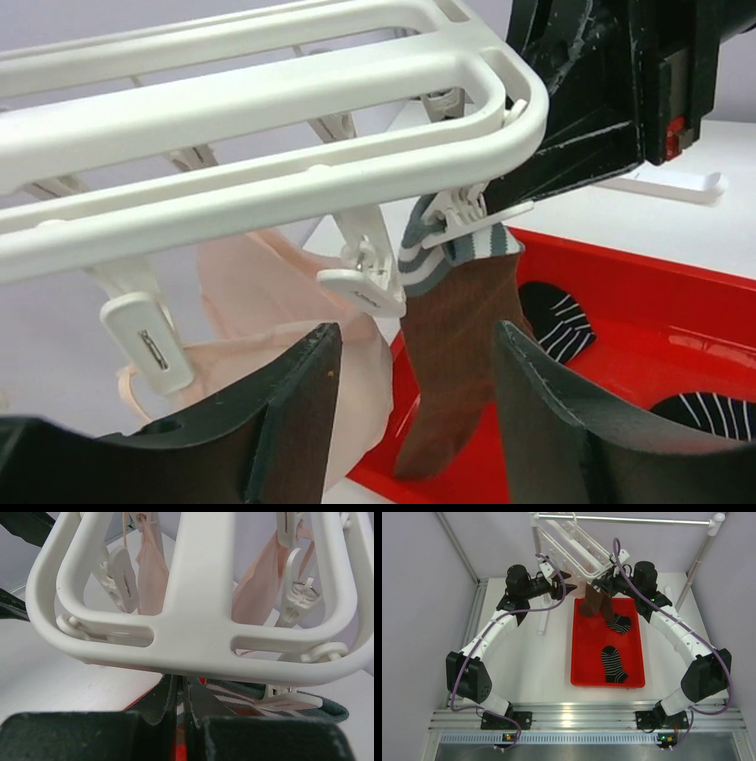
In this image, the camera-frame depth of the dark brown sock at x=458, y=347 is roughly 281 millimetres.
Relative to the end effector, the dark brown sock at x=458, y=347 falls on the right.
